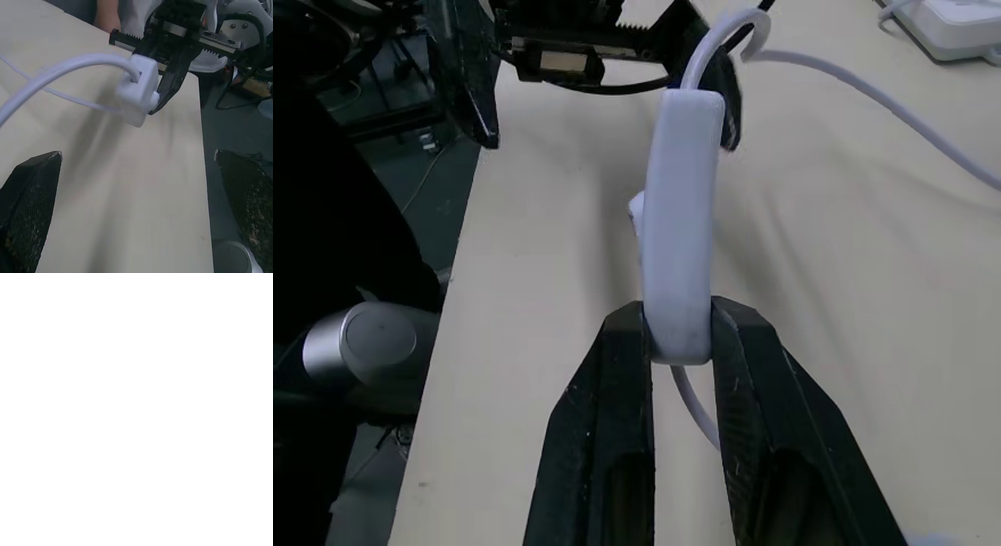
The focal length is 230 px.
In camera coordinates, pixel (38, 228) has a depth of 7 cm.
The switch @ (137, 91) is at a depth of 10 cm.
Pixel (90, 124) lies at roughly 28 cm from the camera.
